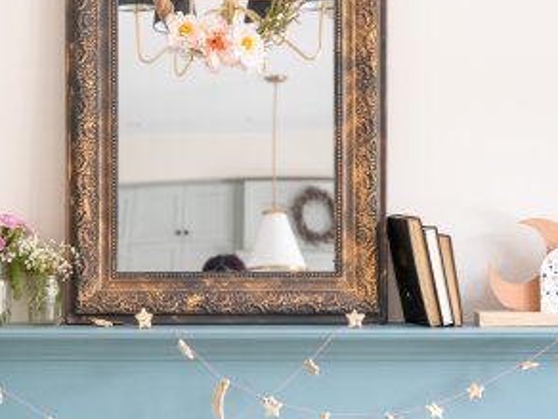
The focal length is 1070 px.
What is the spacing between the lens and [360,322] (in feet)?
7.11

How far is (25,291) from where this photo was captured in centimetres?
226

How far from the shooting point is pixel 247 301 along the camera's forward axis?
7.40 feet

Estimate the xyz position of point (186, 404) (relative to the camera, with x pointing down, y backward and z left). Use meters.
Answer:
(0.41, -2.19, 0.19)

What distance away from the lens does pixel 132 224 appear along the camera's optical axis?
7.43 ft

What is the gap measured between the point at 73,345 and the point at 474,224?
2.93ft

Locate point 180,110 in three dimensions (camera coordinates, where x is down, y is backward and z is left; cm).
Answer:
(-21, -228, 21)

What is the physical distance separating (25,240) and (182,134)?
1.31 ft

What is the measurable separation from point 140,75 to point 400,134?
0.57m

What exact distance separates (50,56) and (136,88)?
0.21 m

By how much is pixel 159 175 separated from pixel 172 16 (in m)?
0.34

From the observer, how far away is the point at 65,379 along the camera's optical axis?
2184 mm

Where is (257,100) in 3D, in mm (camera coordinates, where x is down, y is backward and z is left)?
(-231, -2290, 48)

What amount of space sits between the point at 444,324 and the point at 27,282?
0.87m

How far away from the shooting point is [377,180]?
2281 millimetres

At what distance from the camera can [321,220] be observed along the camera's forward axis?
2.29m

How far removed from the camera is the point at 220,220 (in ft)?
7.46

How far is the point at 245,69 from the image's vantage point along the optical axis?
7.50 feet
